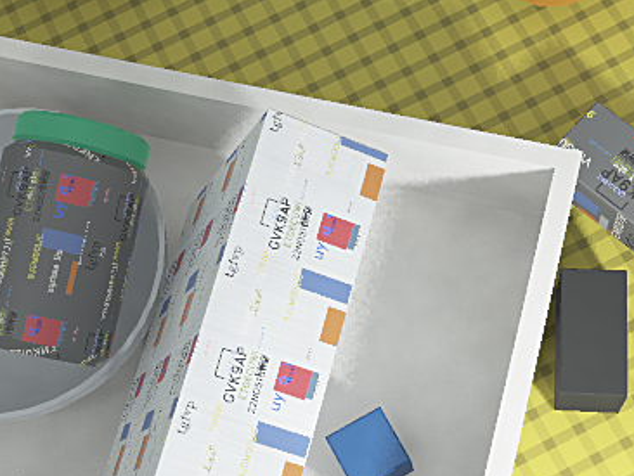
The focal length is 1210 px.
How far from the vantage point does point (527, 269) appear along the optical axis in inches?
26.47

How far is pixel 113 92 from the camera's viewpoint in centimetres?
68.0

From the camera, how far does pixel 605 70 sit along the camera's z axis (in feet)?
2.336

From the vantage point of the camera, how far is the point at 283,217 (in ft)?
1.694
